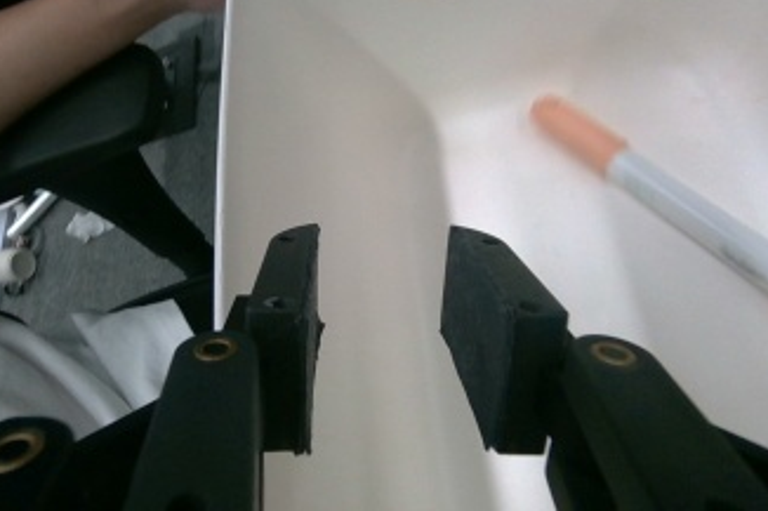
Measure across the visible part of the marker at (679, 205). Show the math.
Real size ≈ 1.6 cm
Endpoints: (669, 222), (690, 190)
Size in pixels = sqrt((690 - 669)^2 + (222 - 190)^2) = 38 px
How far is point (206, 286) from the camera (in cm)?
45.5
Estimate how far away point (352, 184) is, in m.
0.22
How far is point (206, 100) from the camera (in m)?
1.32
